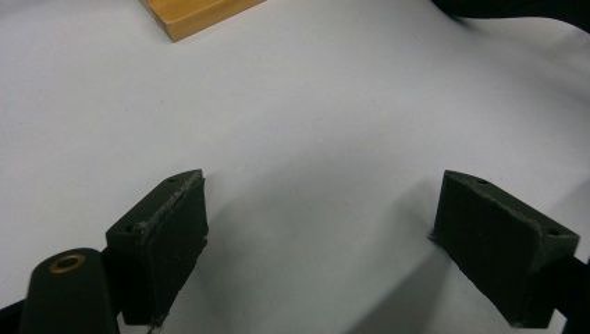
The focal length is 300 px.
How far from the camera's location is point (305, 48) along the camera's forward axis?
0.145 meters

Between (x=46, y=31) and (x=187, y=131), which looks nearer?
(x=187, y=131)

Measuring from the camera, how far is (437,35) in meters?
0.149

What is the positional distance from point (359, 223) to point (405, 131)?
0.044m

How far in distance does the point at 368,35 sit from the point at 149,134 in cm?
11.2

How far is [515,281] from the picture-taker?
0.062 meters

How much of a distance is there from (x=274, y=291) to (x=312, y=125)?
6.4 cm

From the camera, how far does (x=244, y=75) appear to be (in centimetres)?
13.7

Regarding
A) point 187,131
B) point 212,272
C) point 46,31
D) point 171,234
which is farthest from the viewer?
point 46,31

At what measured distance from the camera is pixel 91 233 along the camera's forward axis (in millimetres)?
103

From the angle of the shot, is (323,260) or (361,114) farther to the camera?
(361,114)

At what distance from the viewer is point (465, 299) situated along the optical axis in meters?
0.092

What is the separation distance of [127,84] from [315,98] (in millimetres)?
85

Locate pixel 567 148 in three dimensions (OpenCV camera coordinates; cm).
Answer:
(10.8, -0.7, 11.8)

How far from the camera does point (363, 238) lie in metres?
0.102

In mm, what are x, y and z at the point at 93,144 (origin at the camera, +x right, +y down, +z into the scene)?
(-80, -9, 120)

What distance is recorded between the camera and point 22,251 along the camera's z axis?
0.101 m
